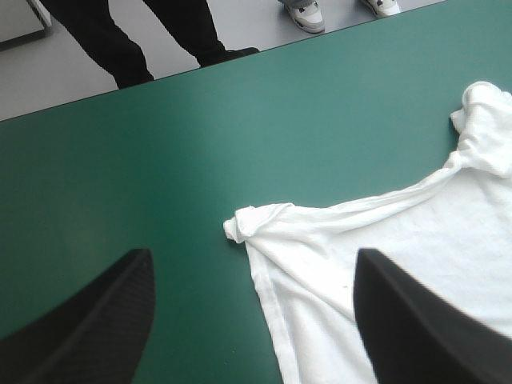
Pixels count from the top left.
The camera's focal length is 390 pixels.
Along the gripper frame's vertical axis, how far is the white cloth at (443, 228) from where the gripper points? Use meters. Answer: 0.15 m down
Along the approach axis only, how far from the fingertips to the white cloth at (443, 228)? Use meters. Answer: 0.30 m
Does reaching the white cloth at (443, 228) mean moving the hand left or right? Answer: Right
